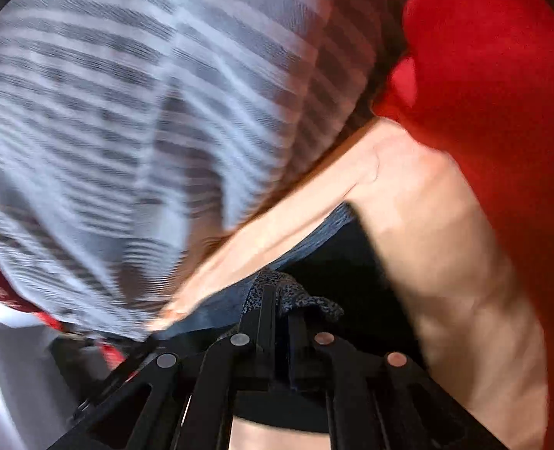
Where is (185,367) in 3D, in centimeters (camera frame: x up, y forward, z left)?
(-5.0, 7.0, 3.3)

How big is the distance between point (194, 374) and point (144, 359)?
0.189m

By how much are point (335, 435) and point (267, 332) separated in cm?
4.9

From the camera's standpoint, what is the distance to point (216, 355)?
7.0 cm

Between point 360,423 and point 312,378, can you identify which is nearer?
point 360,423

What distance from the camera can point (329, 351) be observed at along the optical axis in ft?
0.236

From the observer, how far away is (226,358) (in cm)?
6.9

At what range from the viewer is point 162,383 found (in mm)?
58

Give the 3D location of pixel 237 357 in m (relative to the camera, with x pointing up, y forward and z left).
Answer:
(-0.045, 0.072, 0.013)

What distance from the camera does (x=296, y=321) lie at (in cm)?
9.2

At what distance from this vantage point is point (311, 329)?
0.290 feet

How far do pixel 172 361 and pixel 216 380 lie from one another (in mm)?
20

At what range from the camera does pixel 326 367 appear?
69 mm

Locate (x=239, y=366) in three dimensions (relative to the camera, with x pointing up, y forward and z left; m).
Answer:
(-0.048, 0.071, 0.013)

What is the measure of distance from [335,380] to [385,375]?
18 mm

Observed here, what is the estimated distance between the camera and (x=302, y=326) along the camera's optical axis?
9.0 cm

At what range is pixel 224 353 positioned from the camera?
0.235 ft
